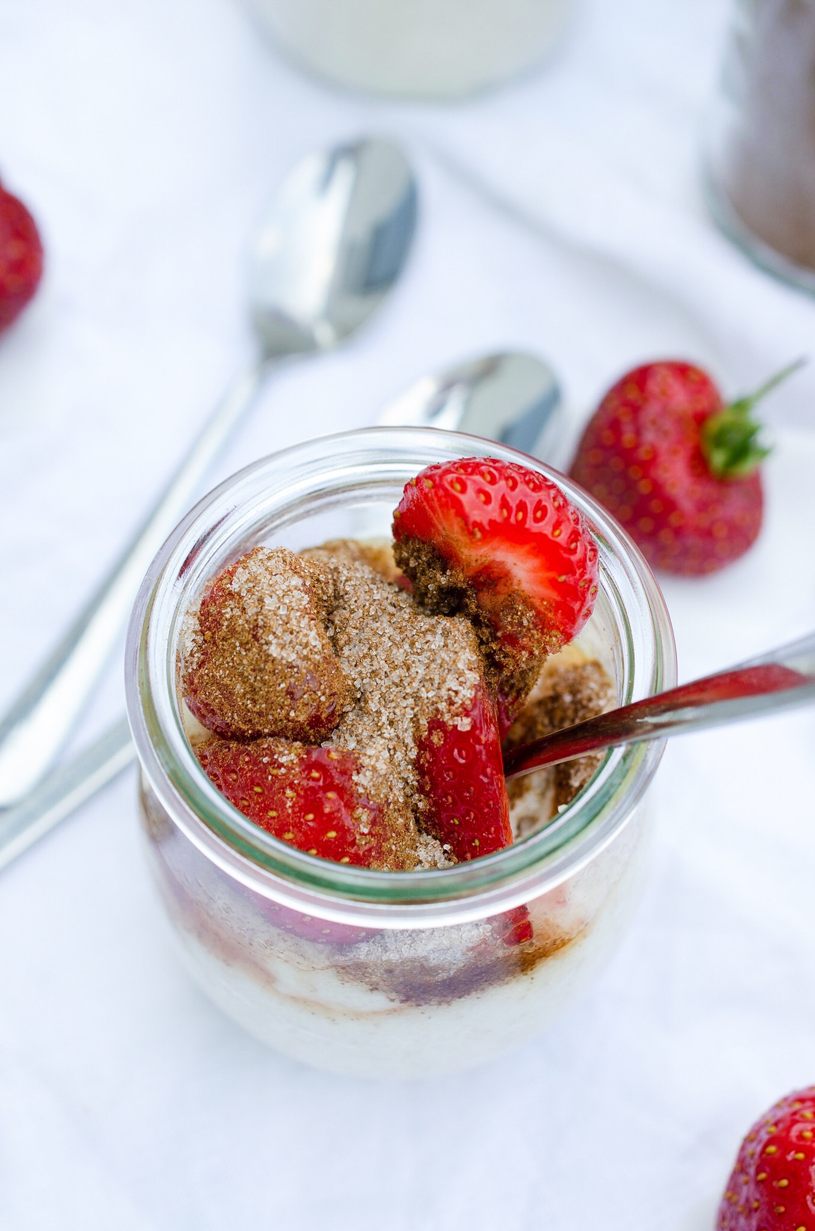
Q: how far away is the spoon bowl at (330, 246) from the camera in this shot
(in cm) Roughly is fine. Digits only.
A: 37
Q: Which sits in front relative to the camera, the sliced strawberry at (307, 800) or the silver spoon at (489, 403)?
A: sliced strawberry
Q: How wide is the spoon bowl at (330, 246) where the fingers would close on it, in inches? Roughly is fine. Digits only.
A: 1
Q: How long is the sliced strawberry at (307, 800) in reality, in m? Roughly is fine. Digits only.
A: 0.03
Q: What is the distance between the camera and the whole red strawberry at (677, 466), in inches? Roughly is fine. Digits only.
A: 13
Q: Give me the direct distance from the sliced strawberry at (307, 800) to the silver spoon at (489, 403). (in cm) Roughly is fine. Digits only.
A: 13
